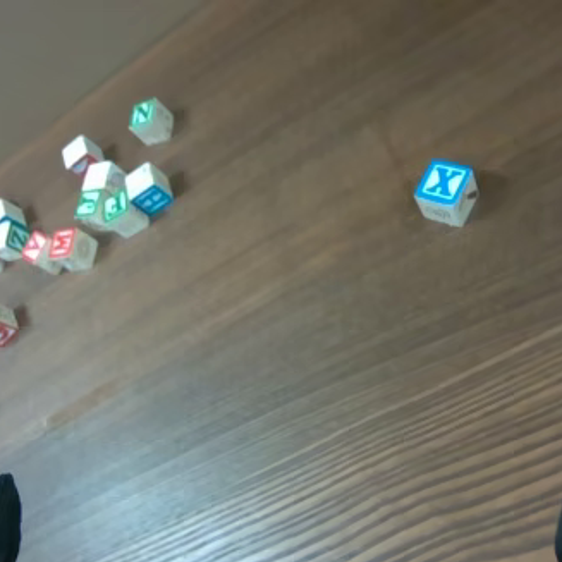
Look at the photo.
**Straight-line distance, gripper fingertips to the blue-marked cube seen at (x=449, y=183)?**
It measures 31.3 centimeters.

